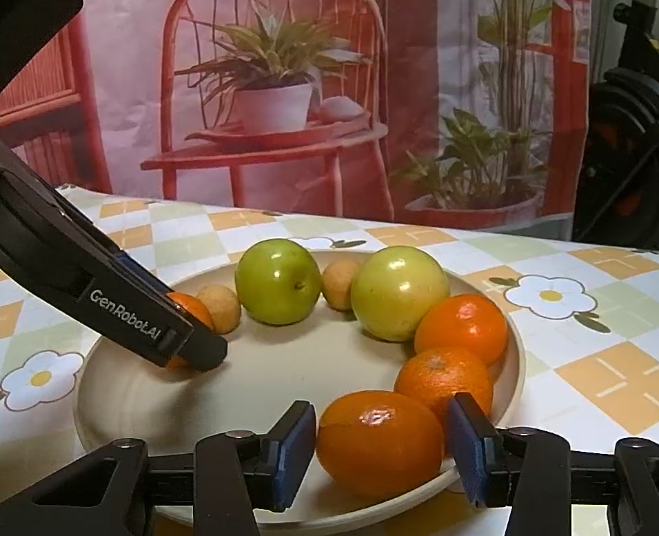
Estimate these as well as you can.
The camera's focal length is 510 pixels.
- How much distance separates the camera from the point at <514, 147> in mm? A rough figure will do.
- 1056 millimeters
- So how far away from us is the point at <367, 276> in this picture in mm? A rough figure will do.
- 243 millimeters
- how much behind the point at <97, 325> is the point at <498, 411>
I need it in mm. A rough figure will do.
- 25 millimeters
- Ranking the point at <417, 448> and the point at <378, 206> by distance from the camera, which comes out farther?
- the point at <378, 206>
